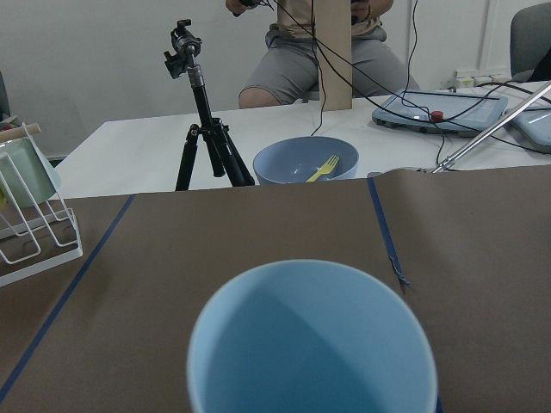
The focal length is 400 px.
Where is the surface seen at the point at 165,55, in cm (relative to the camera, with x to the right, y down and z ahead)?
(-18.1, -25.2, 65.8)

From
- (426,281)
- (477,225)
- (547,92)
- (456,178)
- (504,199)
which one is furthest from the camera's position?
(547,92)

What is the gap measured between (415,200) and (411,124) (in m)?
0.483

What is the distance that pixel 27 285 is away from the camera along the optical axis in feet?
1.693

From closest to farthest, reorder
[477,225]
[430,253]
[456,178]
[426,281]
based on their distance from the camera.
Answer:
[426,281]
[430,253]
[477,225]
[456,178]

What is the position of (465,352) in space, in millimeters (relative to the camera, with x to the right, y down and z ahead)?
(174, 132, 367)

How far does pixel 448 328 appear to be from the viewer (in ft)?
1.280

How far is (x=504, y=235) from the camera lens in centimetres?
49.3

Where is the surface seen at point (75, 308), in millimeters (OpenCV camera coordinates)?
(-236, 117, 470)

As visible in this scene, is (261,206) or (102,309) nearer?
(102,309)

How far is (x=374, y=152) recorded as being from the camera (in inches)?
36.81

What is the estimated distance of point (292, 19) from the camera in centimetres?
147.9

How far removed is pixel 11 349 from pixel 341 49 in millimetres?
1008

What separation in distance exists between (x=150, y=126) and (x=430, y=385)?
123.4cm

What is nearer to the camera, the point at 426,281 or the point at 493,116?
the point at 426,281

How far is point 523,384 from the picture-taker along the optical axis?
33.5 centimetres

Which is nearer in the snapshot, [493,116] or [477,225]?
[477,225]

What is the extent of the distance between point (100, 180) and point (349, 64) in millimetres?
731

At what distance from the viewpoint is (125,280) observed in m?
0.503

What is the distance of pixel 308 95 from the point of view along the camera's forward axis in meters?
1.486

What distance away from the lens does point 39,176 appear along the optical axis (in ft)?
1.753

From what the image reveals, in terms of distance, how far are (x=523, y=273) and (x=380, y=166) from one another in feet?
1.549

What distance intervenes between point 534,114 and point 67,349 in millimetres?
1065
